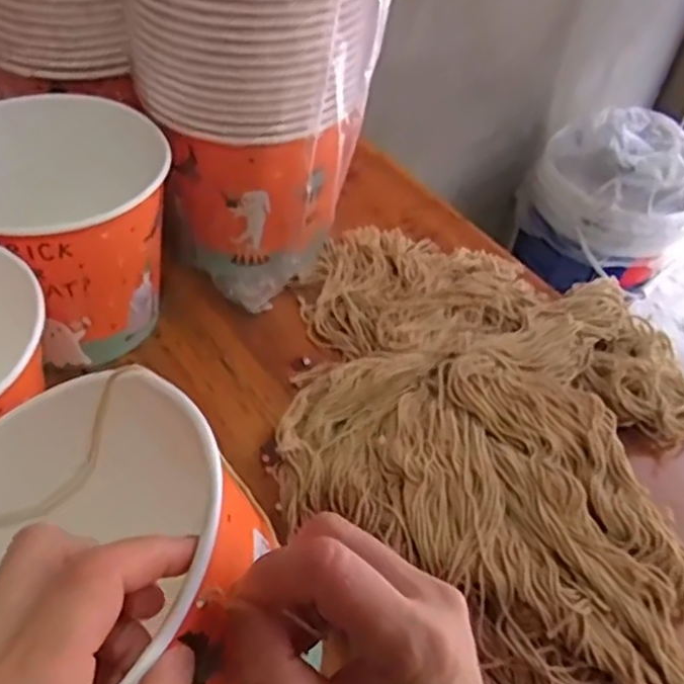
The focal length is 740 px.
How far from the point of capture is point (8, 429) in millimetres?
316

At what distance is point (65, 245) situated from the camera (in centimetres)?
44.8

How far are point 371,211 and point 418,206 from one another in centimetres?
4.6

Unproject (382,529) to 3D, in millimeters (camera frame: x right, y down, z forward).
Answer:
(22, 109, 423)

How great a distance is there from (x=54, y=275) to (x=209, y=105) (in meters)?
0.158

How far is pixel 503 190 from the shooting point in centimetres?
159.2

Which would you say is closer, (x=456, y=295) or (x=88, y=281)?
(x=88, y=281)

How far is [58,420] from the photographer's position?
0.324m

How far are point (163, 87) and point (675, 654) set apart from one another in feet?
1.536

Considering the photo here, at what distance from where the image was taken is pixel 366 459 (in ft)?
1.507

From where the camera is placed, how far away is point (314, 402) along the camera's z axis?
19.48 inches

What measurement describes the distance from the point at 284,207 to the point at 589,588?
0.335 metres

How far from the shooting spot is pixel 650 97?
1697mm

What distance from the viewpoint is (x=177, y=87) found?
509mm

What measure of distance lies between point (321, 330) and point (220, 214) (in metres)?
0.119

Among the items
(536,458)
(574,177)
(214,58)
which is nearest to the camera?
(536,458)

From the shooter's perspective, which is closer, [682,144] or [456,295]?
[456,295]

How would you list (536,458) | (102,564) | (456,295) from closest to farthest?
(102,564), (536,458), (456,295)

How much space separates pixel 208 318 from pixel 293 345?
0.234ft

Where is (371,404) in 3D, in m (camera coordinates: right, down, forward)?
(0.018, 0.042, 0.490)

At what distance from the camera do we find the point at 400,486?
43.9 cm

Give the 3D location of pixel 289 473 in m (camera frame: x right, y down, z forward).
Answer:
(-0.035, 0.086, 0.473)

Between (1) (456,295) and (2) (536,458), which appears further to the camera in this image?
(1) (456,295)
